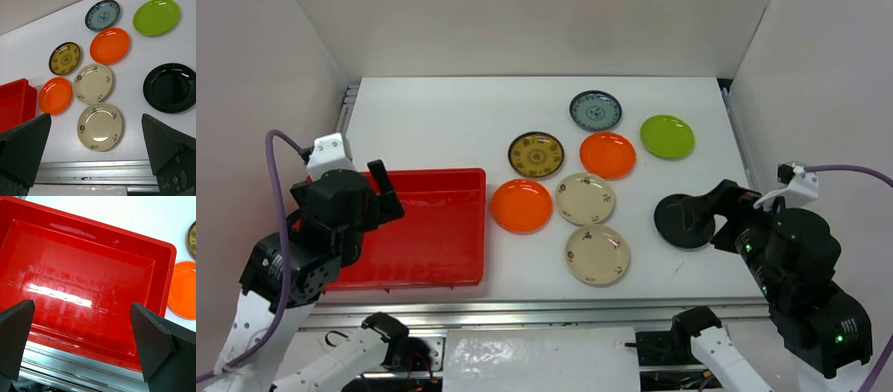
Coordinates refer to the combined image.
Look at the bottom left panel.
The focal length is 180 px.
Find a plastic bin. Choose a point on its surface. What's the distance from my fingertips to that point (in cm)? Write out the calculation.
Where the fingertips would meet: at (80, 305), depth ≈ 14.9 cm
Plastic bin: at (79, 275), depth ≈ 45.2 cm
Ahead = object depth - fingertip depth = 45.2 - 14.9 = 30.3 cm
Right of the fingertips ≈ -1.5 cm
Down from the fingertips ≈ -4.2 cm
Total distance = √(ahead² + right² + down²) = √(30.3² + (-1.5)² + (-4.2)²) = 30.6 cm
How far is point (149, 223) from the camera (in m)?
0.500
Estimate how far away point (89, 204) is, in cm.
49.9
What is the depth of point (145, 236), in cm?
41.0
